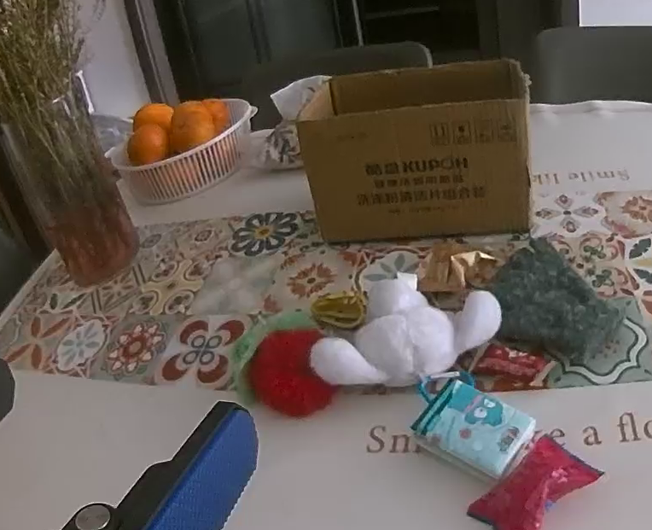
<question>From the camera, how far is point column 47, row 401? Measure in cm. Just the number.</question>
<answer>51.4</answer>
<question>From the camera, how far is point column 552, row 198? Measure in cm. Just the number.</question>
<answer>57.0</answer>
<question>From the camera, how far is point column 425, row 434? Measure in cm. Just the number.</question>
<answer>34.3</answer>
